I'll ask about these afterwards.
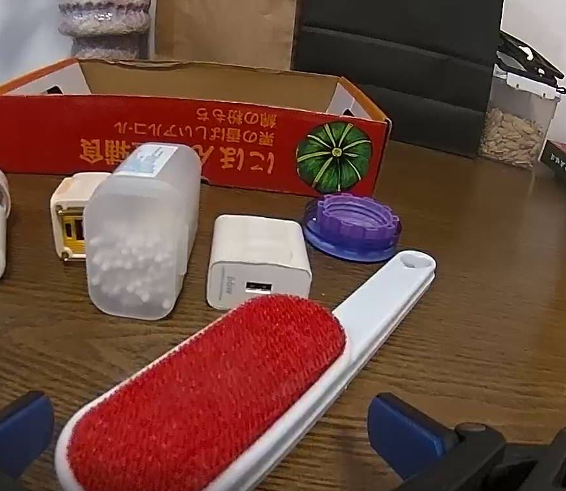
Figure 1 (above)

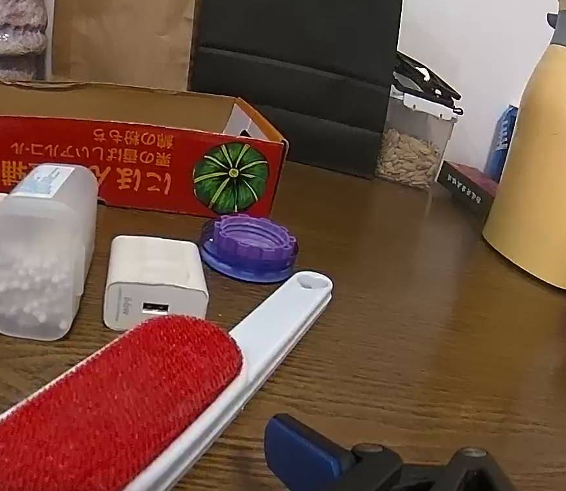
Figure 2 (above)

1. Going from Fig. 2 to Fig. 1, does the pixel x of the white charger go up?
yes
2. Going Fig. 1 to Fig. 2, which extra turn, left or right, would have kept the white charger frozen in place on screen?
left
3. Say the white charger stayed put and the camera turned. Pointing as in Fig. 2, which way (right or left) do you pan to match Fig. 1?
left
